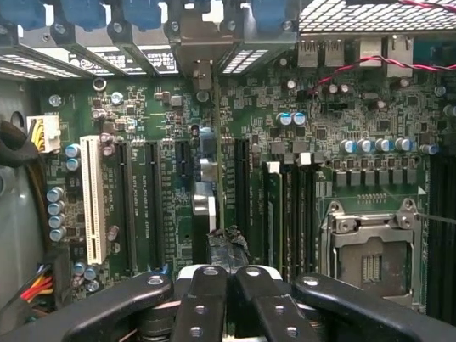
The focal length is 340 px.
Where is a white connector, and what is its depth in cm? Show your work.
Position in the image: (89, 142)
Edge pixels: (89, 135), (97, 263)
Apparent size = √((97 − 89)² + (263 − 135)²) = 128 px
Actual size ≈ 8.5 cm
Depth = focal length × actual size / apparent size = 340 × 8.5 / 128 = 22.6 cm
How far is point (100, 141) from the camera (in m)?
0.226
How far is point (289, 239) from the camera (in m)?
0.238
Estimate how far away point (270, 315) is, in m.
0.082
